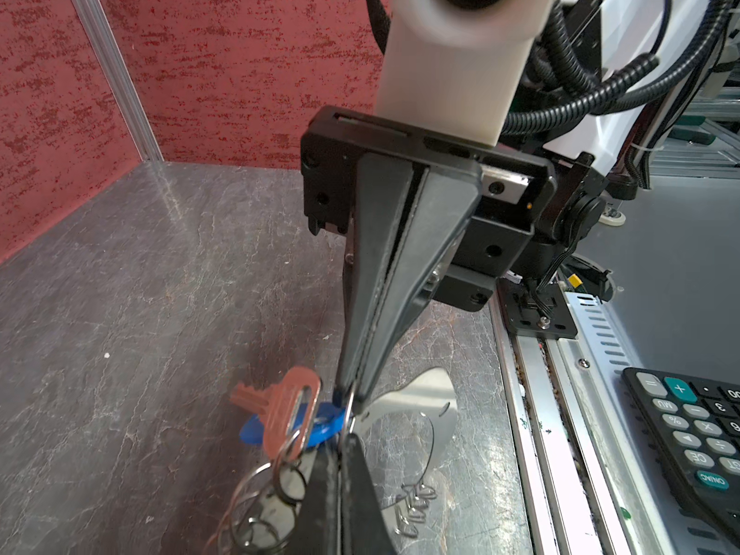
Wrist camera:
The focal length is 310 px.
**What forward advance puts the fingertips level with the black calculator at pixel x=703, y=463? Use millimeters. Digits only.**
83

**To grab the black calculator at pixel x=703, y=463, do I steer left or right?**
right

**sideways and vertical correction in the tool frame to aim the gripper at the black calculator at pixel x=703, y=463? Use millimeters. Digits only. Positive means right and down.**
267, 132

